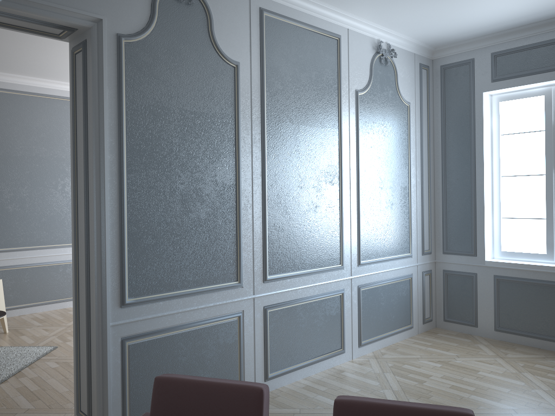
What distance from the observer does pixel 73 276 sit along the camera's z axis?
266cm

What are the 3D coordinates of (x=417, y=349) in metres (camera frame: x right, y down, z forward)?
(1.20, 1.28, 4.11)

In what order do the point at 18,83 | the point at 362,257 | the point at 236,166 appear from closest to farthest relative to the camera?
1. the point at 236,166
2. the point at 362,257
3. the point at 18,83

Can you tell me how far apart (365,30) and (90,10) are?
92.0 inches

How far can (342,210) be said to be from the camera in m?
3.77

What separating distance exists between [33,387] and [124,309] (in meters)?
1.44

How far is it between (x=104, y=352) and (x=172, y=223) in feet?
2.50

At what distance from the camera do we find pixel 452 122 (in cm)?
462

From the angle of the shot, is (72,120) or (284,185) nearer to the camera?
(72,120)

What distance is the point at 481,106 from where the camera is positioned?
442cm

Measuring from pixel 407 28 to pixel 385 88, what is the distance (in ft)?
1.73

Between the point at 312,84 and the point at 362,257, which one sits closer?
the point at 312,84

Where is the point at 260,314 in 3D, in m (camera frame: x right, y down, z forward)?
(-0.11, 0.76, 3.20)

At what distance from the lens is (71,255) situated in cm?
591

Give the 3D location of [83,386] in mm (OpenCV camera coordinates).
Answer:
(-1042, 1003, 2577)

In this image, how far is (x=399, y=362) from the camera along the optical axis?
3.79m

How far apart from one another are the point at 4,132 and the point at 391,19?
171 inches

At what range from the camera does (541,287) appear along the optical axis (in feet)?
13.3

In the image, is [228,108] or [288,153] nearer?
[228,108]

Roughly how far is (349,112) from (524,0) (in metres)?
1.50

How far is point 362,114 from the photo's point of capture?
13.0 feet

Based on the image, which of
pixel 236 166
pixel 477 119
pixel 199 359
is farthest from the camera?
pixel 477 119

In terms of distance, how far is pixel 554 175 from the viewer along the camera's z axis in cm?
415
